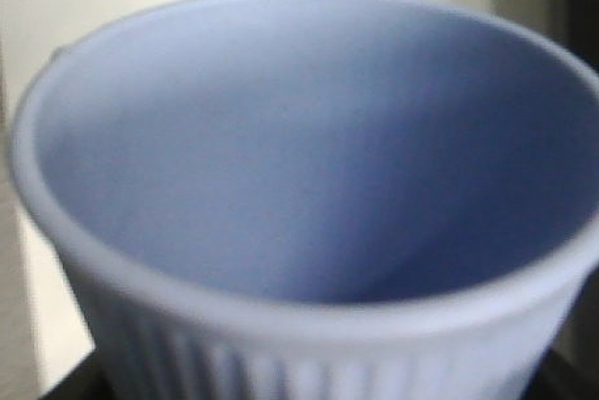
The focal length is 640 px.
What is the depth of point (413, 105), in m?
0.13
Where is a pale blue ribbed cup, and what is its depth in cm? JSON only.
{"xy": [328, 209], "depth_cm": 14.8}
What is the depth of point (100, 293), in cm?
7.3
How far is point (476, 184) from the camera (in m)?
0.13
